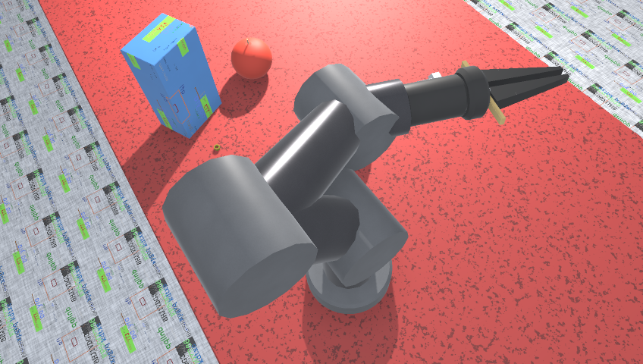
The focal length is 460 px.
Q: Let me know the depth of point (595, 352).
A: 57.0 cm.
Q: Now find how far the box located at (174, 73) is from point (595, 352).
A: 67.9 cm.
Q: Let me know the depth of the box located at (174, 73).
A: 66.7 cm.
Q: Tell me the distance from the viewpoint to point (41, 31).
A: 189.6 cm.
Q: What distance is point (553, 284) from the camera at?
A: 61.6 cm.
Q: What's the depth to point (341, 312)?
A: 59.9 cm.
